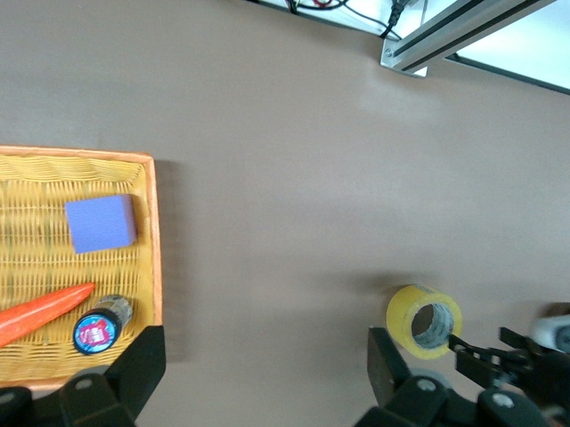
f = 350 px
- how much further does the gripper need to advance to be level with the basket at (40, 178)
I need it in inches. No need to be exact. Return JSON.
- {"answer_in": 11}
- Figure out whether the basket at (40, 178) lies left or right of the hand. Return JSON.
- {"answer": "left"}
